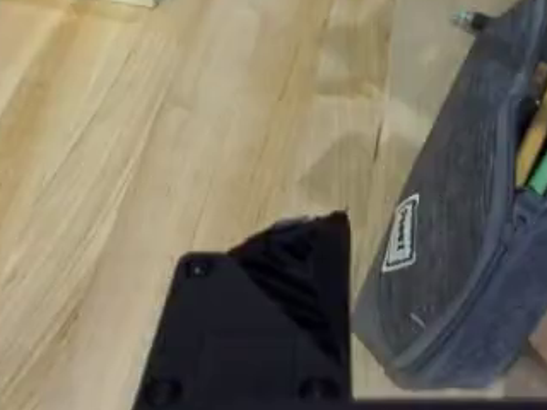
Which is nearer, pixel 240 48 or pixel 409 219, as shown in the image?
pixel 409 219

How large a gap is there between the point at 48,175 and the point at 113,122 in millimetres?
49

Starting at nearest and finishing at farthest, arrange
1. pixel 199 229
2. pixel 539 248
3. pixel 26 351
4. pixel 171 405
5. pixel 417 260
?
pixel 171 405, pixel 539 248, pixel 417 260, pixel 26 351, pixel 199 229

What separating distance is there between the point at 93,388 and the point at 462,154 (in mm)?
204

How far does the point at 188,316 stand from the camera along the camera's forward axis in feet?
0.400

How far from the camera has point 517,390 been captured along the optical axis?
29.6cm

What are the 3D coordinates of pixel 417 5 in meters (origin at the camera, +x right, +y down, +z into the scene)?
(0.105, -0.146, 0.441)

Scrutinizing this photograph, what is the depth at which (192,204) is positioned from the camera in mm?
359

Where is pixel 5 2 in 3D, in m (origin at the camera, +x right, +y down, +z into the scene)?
(-0.182, -0.140, 0.450)

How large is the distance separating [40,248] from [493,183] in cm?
23.7

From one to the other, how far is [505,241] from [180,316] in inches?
6.42

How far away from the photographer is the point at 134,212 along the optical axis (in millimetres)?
358

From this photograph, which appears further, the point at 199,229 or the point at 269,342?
the point at 199,229

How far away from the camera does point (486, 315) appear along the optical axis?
0.840ft

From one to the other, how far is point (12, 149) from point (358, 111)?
20.6 cm

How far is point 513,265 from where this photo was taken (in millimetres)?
249

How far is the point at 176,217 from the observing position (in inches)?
14.00

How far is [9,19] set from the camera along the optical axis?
1.445 ft

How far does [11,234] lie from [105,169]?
0.059m

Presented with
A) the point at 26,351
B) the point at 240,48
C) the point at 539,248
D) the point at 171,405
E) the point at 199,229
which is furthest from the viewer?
the point at 240,48

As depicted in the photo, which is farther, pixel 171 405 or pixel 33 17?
pixel 33 17

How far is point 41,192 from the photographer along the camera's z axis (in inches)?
14.47

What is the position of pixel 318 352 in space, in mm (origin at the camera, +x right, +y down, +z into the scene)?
(8, 26, 111)
